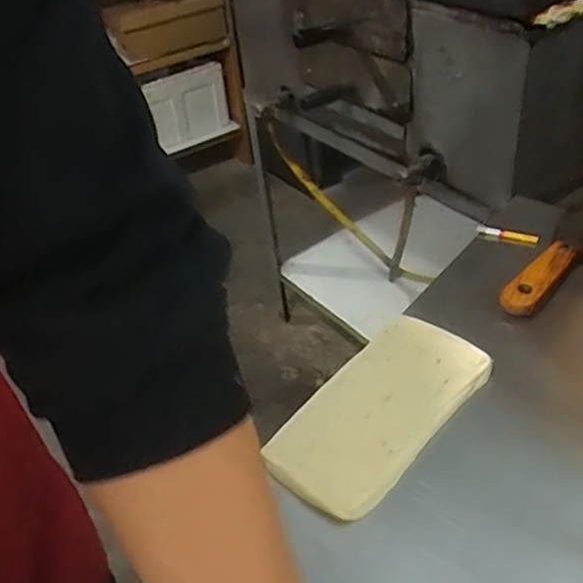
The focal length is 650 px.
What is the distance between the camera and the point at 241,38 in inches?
47.99

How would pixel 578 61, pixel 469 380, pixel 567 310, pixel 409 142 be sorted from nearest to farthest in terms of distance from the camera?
pixel 469 380 → pixel 567 310 → pixel 578 61 → pixel 409 142

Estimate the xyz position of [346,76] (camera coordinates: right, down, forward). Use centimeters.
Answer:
(8.9, -35.1, 106.1)

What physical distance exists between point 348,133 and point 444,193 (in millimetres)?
205

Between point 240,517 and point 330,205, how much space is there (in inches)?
41.03

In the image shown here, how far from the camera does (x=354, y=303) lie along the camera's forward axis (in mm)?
1547

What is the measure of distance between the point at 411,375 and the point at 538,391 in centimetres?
14.4

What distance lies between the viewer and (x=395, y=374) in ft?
1.694

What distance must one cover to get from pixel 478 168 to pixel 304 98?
15.38 inches

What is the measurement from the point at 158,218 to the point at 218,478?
0.116 metres

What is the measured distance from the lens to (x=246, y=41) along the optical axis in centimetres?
122.4

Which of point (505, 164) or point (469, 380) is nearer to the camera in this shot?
point (469, 380)

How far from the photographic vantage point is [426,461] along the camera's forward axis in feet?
2.028

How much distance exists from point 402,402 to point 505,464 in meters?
0.159

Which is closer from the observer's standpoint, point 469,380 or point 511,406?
point 469,380

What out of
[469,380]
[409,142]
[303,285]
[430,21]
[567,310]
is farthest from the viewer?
[303,285]

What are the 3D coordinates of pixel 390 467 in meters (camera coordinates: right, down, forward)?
(0.069, 0.123, 0.454)

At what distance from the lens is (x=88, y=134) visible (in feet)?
0.812

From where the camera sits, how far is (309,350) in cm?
165.8

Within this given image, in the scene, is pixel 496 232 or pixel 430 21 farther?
pixel 430 21

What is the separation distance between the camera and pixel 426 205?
1.828m

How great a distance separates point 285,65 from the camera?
115.8 centimetres

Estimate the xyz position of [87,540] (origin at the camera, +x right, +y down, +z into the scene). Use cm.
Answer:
(-21.7, 26.5, 69.2)
